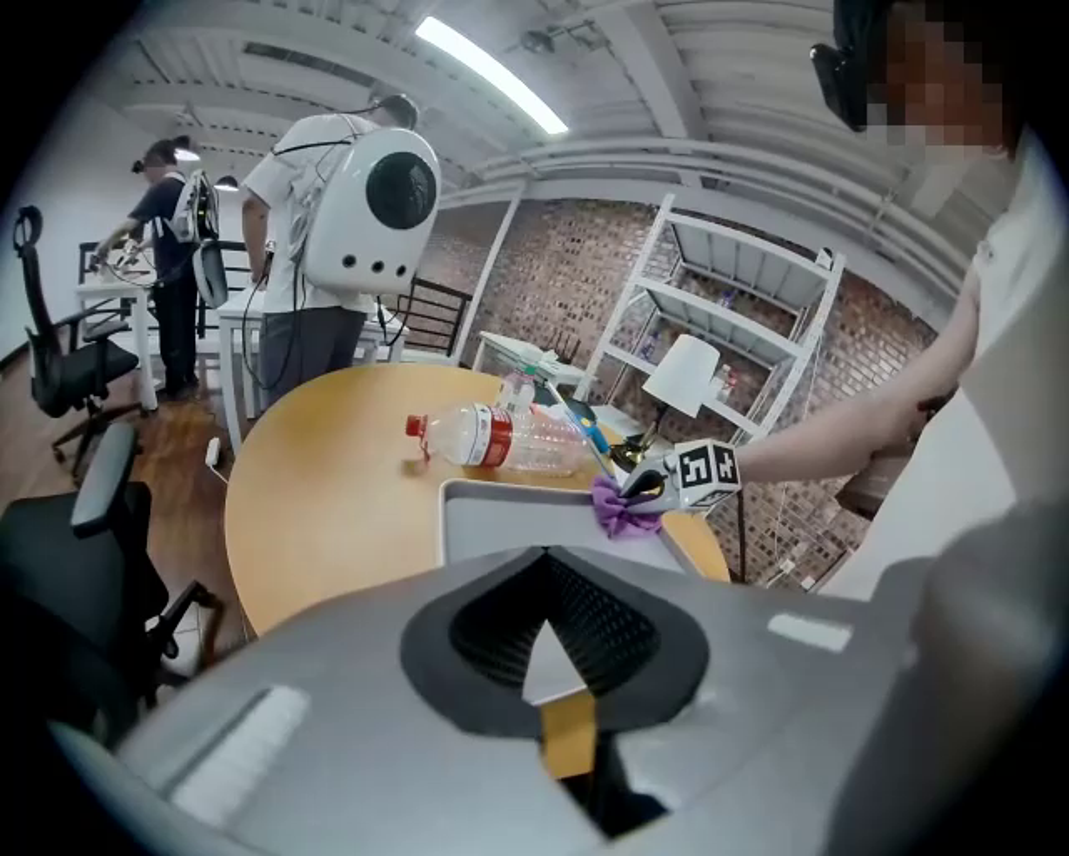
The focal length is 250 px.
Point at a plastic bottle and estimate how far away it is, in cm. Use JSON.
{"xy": [470, 435], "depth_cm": 37.0}
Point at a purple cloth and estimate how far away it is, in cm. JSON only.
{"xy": [622, 519], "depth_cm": 40.7}
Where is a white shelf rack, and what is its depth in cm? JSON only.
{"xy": [747, 263], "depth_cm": 100.8}
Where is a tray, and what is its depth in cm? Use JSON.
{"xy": [485, 519], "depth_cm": 31.1}
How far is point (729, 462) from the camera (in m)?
0.28
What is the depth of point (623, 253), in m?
1.79
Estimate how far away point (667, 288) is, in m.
1.09
